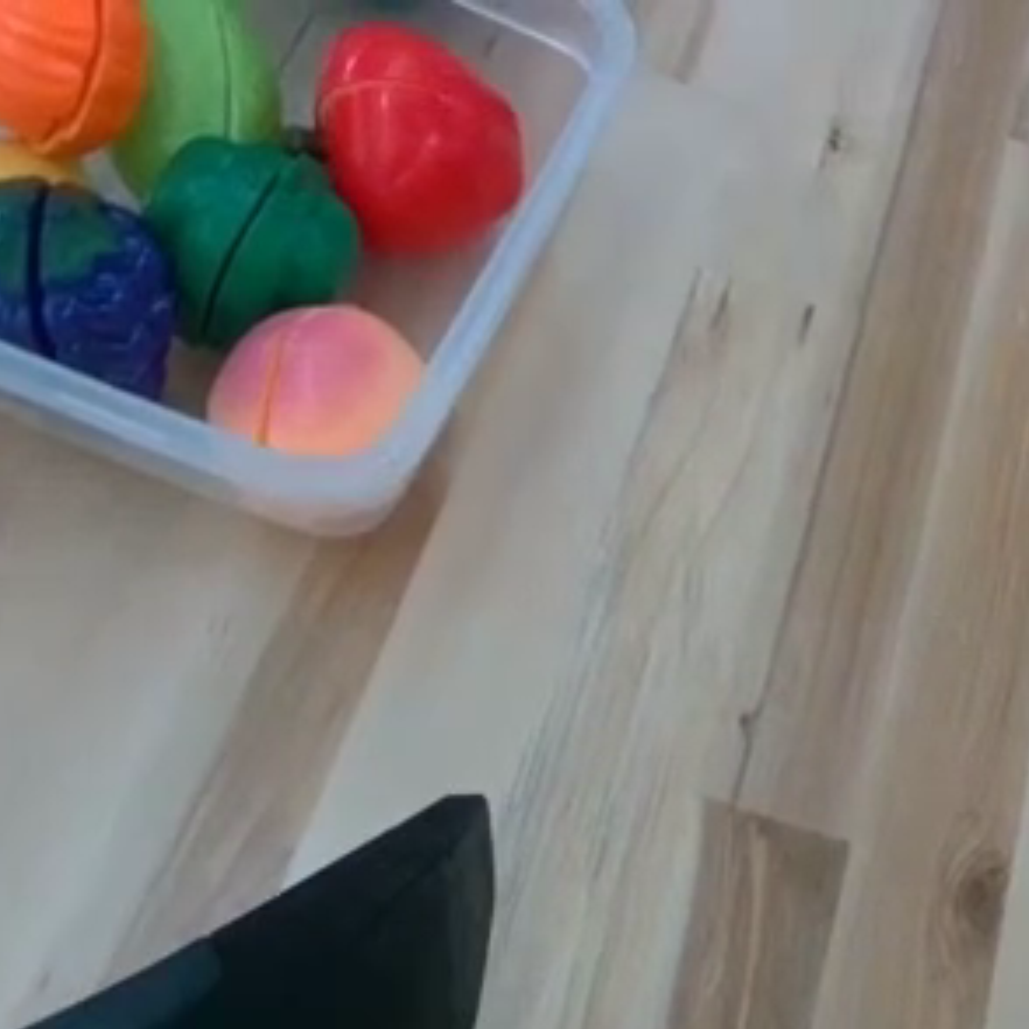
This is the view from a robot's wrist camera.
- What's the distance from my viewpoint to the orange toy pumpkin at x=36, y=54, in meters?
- Somewhere near 0.258m.
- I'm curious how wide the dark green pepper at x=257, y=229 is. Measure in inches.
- It's about 1.7in across.
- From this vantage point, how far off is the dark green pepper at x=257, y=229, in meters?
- It's roughly 0.268m from the lens.
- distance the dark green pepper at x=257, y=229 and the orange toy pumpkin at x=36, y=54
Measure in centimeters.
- Best guess: 6.1cm.
